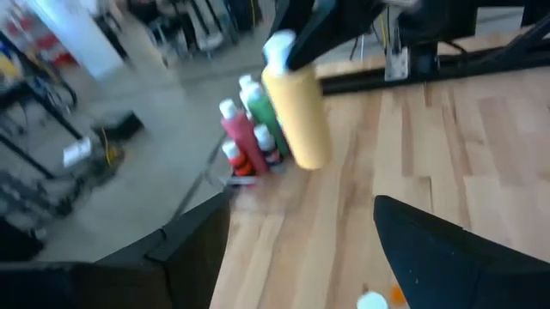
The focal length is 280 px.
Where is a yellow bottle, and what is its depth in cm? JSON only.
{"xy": [293, 87], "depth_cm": 25.0}
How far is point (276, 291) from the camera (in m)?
0.40
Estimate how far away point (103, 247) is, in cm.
190.7
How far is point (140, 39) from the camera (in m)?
5.48
